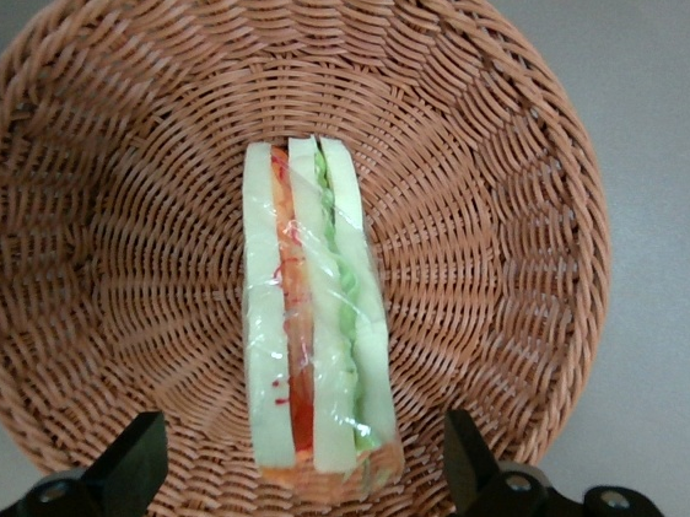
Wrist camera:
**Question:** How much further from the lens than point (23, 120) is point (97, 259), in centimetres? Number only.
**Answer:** 4.7

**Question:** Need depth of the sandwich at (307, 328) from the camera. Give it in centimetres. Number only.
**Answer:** 15.8

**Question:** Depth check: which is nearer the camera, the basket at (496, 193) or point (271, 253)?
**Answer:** point (271, 253)

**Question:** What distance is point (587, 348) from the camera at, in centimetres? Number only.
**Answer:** 21.2

